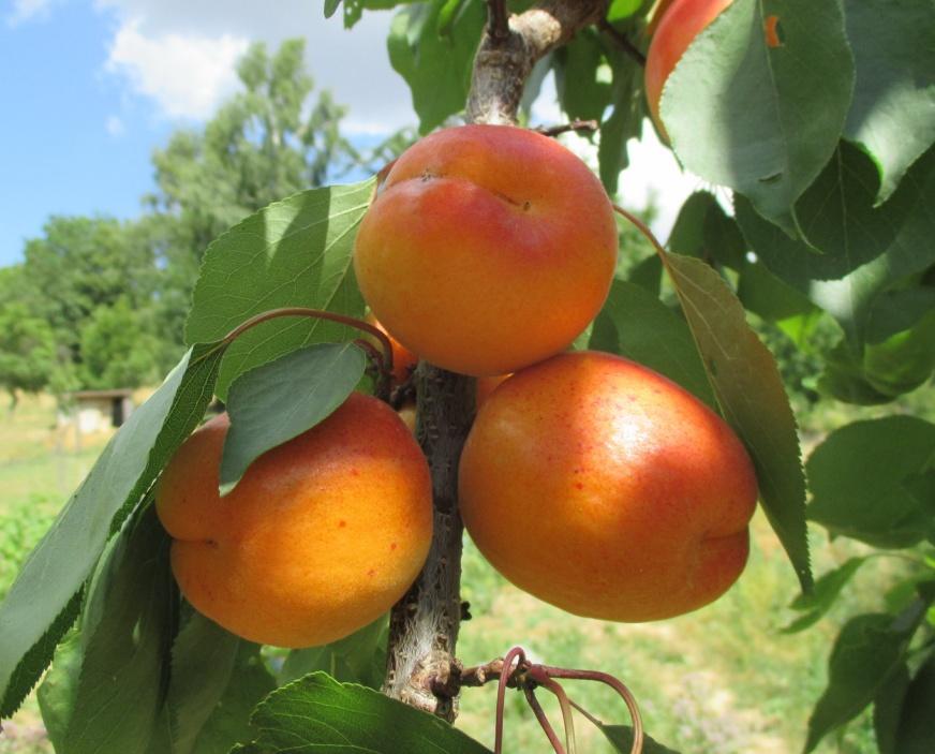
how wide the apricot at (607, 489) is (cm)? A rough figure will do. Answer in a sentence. I'd estimate 5cm.
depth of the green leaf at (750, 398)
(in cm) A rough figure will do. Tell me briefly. Roughly 25cm from the viewpoint.
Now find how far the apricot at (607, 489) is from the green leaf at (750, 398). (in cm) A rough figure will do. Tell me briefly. Around 4cm.
